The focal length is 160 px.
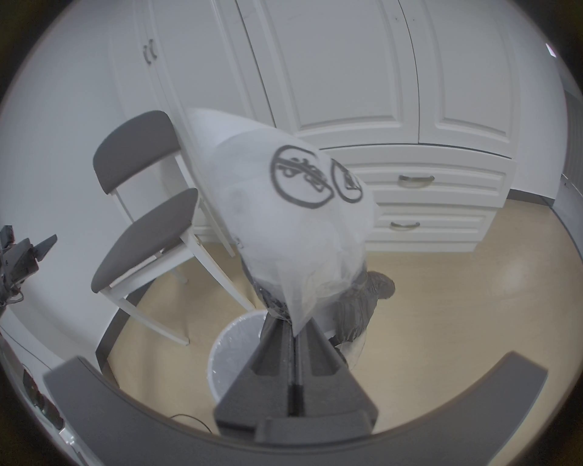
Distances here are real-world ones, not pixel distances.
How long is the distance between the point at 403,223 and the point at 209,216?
2.633 feet

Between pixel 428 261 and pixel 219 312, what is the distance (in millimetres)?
911

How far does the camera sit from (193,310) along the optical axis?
624mm

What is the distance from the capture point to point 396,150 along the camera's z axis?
344mm

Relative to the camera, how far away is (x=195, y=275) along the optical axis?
0.80 m

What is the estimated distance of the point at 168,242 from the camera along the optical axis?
0.946 feet

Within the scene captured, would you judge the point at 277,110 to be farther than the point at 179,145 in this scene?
No

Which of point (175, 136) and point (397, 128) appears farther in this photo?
point (175, 136)

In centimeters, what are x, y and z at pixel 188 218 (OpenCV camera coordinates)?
(-24.0, -3.6, 32.7)

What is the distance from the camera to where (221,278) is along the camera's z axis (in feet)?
1.40

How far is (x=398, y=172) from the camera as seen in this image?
381 millimetres

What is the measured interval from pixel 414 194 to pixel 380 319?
413 mm

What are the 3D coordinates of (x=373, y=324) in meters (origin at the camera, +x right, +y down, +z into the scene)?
(0.267, 0.296, 0.434)

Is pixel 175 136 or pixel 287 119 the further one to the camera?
pixel 175 136

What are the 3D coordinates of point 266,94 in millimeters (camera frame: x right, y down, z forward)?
(-69, -386, 347)

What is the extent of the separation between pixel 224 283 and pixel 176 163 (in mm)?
600

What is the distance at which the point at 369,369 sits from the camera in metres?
0.33

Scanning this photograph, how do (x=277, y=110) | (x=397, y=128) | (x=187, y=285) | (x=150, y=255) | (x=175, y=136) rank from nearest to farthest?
(x=150, y=255), (x=397, y=128), (x=277, y=110), (x=175, y=136), (x=187, y=285)

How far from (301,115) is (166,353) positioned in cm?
103.7

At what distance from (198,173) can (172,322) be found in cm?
72.1

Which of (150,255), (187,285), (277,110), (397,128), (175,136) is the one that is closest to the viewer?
(150,255)

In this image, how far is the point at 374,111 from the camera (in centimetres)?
31.0

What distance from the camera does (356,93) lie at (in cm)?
29.4
